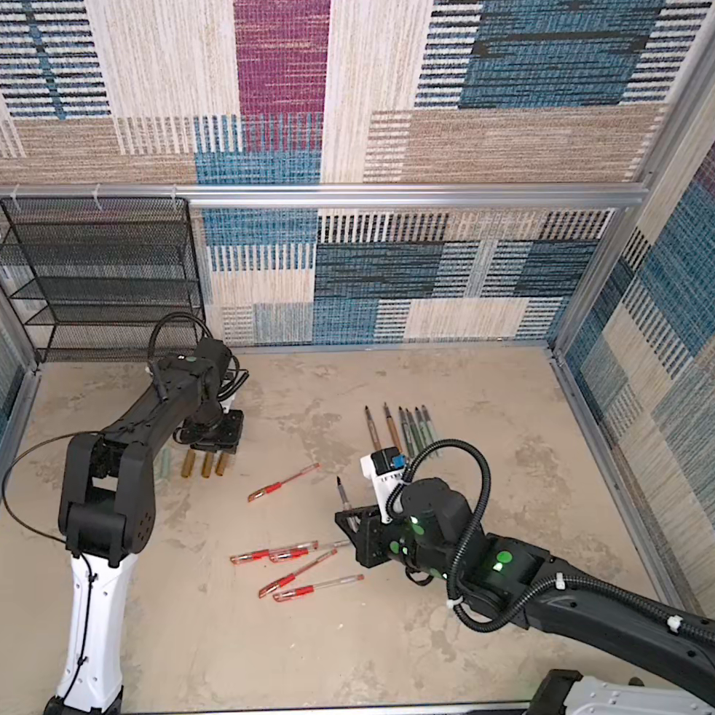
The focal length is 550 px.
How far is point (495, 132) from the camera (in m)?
0.902
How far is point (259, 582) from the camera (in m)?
0.895
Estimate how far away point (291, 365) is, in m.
1.199
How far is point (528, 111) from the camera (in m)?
0.874
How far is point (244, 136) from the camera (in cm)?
89.6
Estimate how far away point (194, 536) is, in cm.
95.1
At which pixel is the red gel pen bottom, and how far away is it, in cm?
(295, 591), 88.7 cm
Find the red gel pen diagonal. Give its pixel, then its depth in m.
(286, 579), 0.902 m
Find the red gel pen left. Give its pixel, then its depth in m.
(271, 556), 0.921 m
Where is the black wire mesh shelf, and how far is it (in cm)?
(121, 276), 111.4 cm
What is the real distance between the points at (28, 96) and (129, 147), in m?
0.159
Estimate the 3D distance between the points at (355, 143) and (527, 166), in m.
0.303
